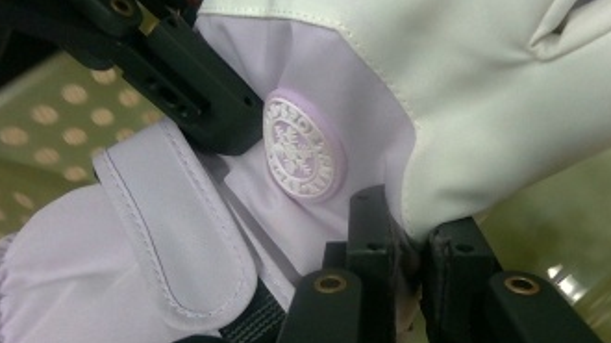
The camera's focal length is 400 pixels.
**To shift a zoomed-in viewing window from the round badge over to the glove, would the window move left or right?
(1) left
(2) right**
(2) right

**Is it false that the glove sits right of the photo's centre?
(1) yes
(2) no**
(2) no

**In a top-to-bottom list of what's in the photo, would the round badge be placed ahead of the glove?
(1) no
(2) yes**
(1) no

